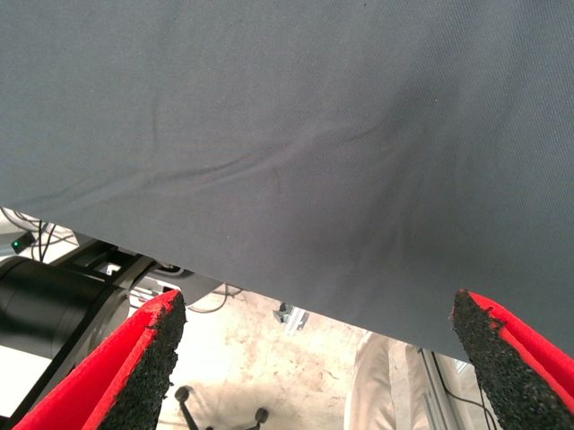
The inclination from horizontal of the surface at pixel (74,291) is 83 deg.
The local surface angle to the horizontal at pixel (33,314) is 44 deg.
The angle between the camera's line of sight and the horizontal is 63 deg.
